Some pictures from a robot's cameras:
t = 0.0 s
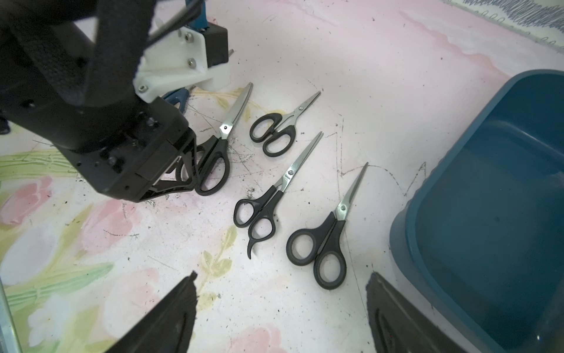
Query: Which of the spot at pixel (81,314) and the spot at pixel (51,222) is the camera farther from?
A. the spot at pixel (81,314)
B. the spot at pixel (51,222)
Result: B
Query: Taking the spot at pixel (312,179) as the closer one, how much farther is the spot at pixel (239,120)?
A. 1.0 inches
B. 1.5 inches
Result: B
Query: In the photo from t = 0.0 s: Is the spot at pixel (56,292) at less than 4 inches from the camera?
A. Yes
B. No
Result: B
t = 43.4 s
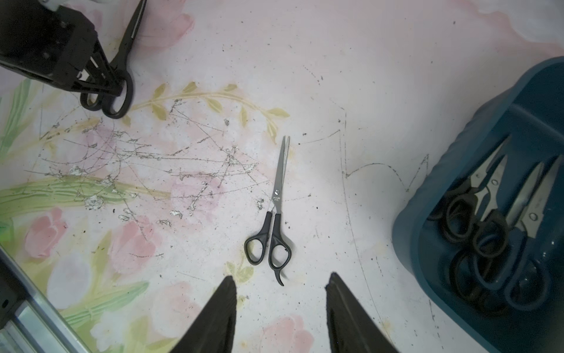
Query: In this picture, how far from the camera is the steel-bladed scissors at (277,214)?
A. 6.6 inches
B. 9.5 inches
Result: B
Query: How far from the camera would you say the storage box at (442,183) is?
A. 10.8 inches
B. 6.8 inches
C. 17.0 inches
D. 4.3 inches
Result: B
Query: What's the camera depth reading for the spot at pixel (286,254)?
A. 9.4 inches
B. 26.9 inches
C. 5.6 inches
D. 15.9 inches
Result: A
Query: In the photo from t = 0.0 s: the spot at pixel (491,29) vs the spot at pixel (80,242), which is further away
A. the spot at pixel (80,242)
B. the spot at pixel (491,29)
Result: B
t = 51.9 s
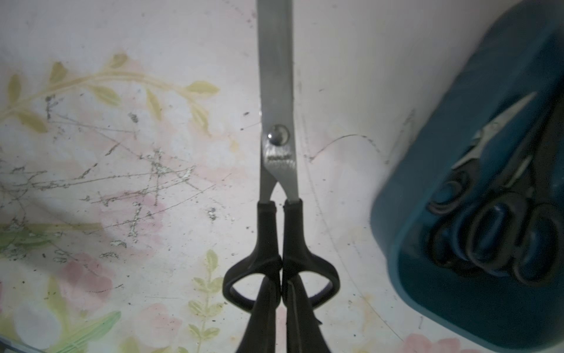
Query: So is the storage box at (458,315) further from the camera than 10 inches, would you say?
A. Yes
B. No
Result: B
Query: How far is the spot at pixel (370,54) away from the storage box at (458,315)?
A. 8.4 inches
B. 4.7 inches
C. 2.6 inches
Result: A
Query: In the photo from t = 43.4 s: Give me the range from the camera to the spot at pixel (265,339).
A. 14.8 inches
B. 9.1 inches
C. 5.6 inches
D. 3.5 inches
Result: B
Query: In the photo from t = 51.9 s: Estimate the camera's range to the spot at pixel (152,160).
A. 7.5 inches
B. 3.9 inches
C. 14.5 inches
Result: A
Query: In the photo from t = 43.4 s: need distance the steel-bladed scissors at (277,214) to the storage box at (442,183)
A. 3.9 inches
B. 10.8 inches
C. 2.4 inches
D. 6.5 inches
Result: D
